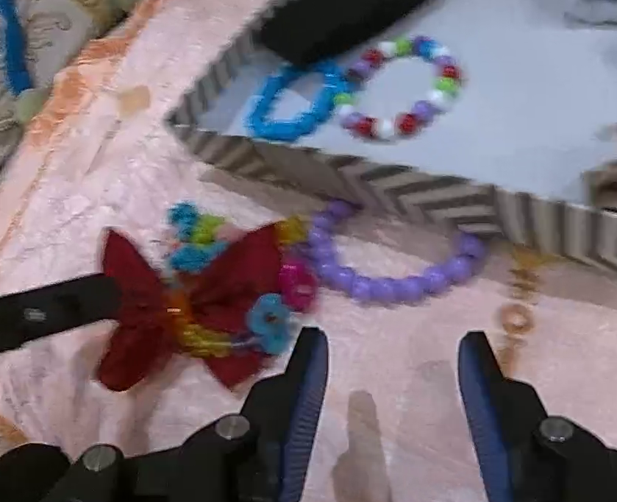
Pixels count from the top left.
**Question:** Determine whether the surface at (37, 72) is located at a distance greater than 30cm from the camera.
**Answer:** Yes

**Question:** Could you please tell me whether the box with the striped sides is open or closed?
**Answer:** Open

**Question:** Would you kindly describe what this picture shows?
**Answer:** A gripper's two dark fingers reach over a pale pink cloth where a dark red bow and colorful beaded jewelry lie beside and inside a box with zigzag-striped sides.

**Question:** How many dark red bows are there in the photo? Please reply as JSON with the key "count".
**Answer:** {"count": 1}

